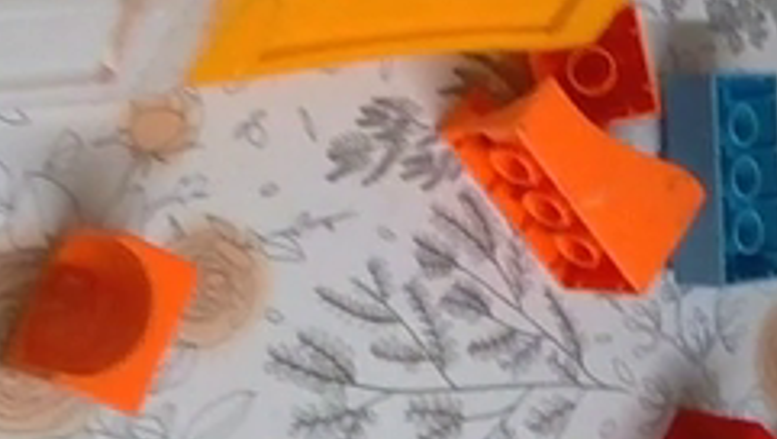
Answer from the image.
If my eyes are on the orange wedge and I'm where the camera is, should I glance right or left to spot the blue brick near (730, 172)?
right
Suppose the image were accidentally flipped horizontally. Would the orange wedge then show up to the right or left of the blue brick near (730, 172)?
right
